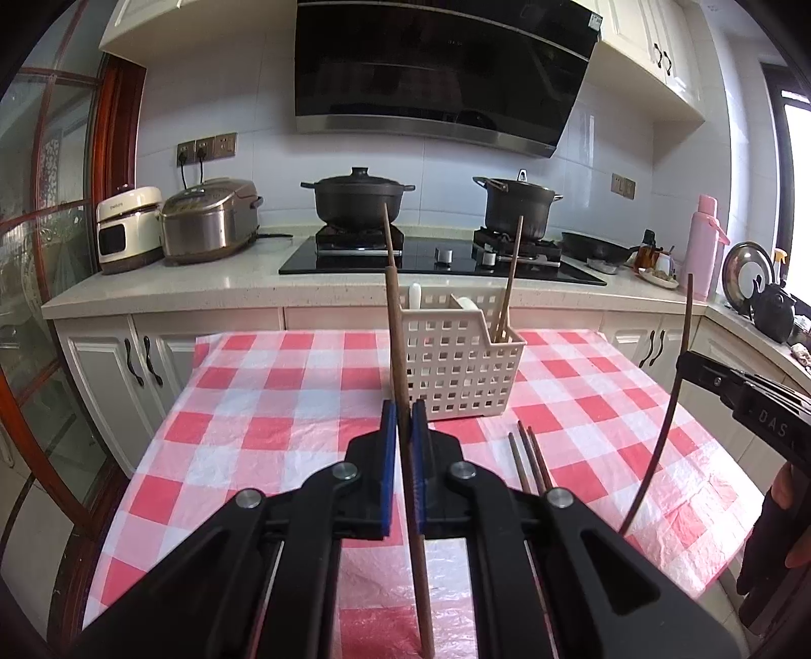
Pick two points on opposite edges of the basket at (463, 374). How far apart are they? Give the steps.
Physical size ≈ 15.7 cm
Opposite edges: (459, 289), (471, 416)
Size in pixels = √((471 − 459)² + (416 − 289)²) = 128 px
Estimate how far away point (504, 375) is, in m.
0.351
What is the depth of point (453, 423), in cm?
36.7
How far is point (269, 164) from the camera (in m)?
0.901
